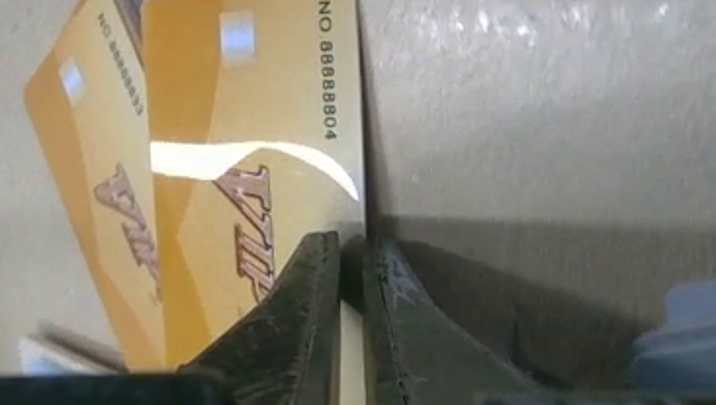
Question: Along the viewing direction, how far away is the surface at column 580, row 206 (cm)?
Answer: roughly 12.5 centimetres

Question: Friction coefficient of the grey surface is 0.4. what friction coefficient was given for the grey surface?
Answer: 0.4

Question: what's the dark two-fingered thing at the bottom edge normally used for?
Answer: gripping and picking things up

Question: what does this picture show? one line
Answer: A close-up of dark gripper fingers at the edge of a gold-coloured VIP card, with another similar card beside it on a grey surface.

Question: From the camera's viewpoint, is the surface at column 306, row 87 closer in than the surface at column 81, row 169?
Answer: yes

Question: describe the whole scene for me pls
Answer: Two orange-yellow VIP cards with printed numbers overlap on the left side of a shiny grey surface. Two dark gripper fingers reach in from the bottom, by the right edge of the front card. A pale bluish object is partly visible at the lower right.

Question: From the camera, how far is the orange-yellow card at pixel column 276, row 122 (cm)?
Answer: roughly 15.7 centimetres

